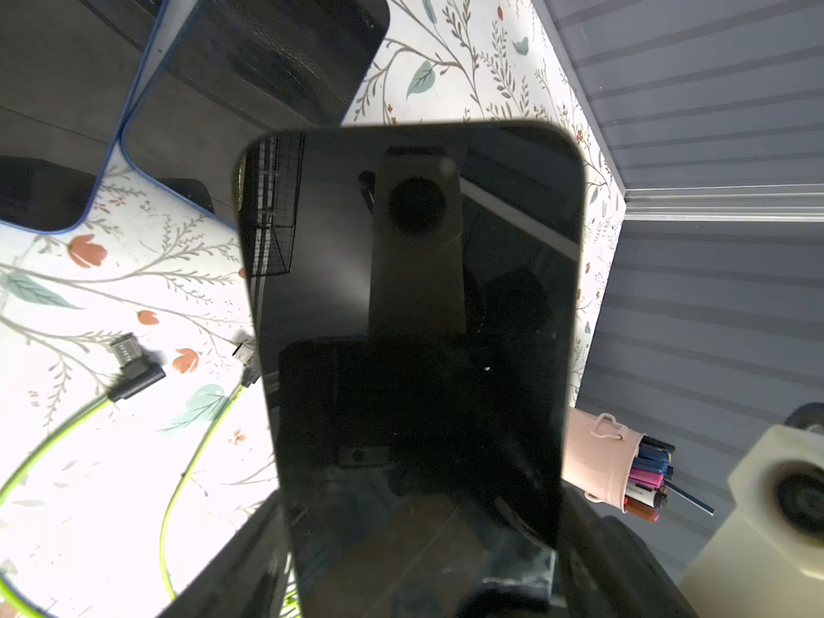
Operator: What about the pink cup, within 200 mm of the jaw tips?
1. Yes
2. No
Robot: 2. No
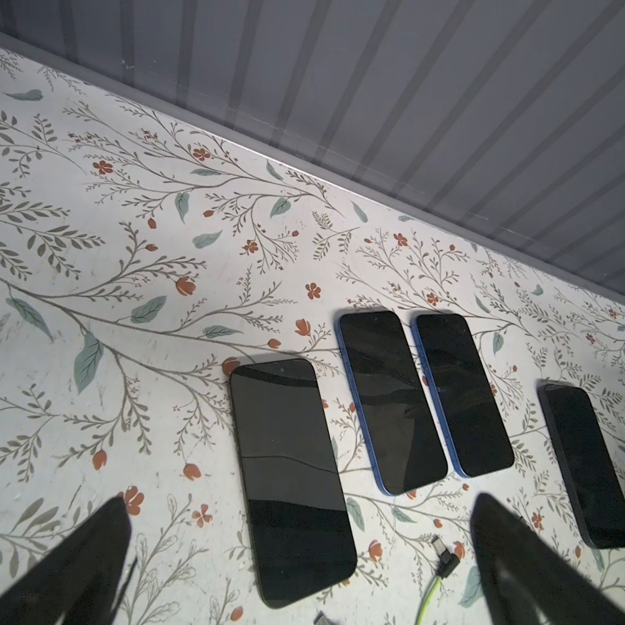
Operator: What about the plug located at column 449, row 560, within 500 mm of the jaw tips?
1. Yes
2. No
Robot: 1. Yes
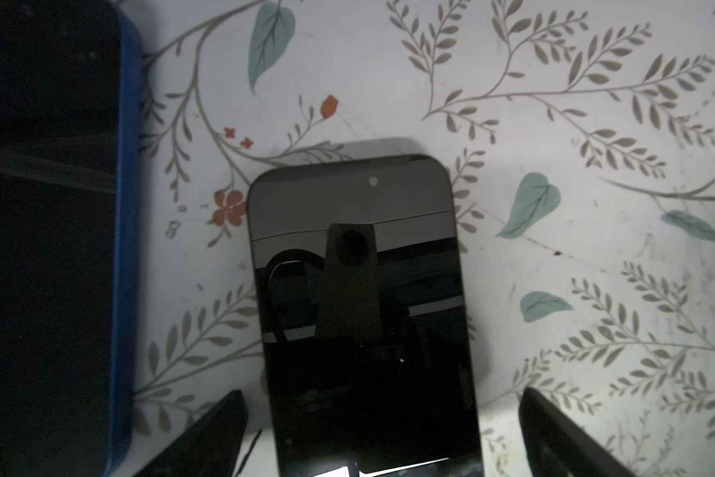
Operator: What about the blue-edged phone, within 100 mm of the jaw tips?
1. Yes
2. No
Robot: 2. No
